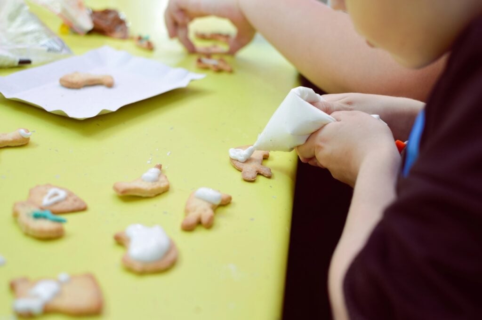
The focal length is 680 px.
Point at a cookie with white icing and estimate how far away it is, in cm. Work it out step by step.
Location: (147, 248)
Edge pixels: (114, 235), (175, 261)
Apparent size = sqrt((175 - 114)^2 + (261 - 235)^2) = 66 px
Actual size ≈ 5.7 cm
Depth = focal length * actual size / apparent size = 680 * 5.7 / 66 = 58.7 cm
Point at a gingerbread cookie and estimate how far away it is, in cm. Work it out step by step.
Location: (57, 295)
Edge pixels: (15, 296), (101, 295)
Apparent size = sqrt((101 - 15)^2 + (296 - 295)^2) = 86 px
Actual size ≈ 6.8 cm
Depth = focal length * actual size / apparent size = 680 * 6.8 / 86 = 53.8 cm
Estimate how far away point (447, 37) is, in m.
0.56
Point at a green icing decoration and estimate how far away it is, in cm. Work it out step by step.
Location: (47, 216)
Edge pixels: (33, 212), (66, 220)
Apparent size = sqrt((66 - 33)^2 + (220 - 212)^2) = 34 px
Actual size ≈ 3.1 cm
Depth = focal length * actual size / apparent size = 680 * 3.1 / 34 = 62.0 cm
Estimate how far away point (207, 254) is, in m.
0.60
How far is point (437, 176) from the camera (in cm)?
50.5
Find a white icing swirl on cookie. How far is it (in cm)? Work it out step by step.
Location: (37, 297)
Edge pixels: (17, 312), (58, 282)
Apparent size = sqrt((58 - 17)^2 + (312 - 282)^2) = 51 px
Actual size ≈ 4.0 cm
Depth = focal length * actual size / apparent size = 680 * 4.0 / 51 = 53.3 cm
